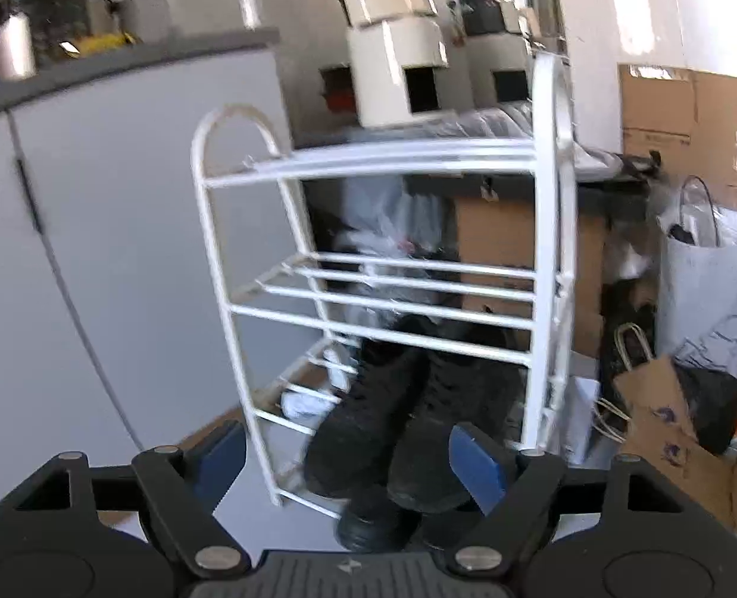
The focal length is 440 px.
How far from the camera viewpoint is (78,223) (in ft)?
1.83

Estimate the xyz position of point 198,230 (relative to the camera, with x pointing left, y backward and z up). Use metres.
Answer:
(0.293, -0.719, 0.122)

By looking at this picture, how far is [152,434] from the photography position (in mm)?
706

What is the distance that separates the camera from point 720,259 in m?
0.53

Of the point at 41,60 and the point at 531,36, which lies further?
the point at 531,36

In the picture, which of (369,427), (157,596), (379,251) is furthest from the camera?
(379,251)

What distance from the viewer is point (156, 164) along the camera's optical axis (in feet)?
2.09

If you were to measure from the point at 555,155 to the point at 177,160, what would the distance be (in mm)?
595

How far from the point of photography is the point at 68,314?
0.57 metres

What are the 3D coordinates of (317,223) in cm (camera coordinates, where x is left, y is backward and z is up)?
(12.1, -104.3, 18.1)

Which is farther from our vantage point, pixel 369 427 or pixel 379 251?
pixel 379 251

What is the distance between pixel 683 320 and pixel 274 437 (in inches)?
33.09

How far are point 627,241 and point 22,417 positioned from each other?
116.4cm

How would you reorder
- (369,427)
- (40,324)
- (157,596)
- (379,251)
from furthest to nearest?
(379,251)
(40,324)
(369,427)
(157,596)

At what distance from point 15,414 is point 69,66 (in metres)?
0.54

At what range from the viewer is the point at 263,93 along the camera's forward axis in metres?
0.76

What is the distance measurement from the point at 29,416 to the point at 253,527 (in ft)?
1.40

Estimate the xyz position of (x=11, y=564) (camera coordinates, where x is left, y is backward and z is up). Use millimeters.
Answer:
(54, -41, -39)

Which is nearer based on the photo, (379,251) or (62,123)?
(62,123)

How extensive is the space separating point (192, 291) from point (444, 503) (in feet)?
1.80

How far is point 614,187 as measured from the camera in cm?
60.7

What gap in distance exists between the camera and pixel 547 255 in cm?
33.4

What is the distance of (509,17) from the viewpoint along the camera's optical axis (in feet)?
3.84
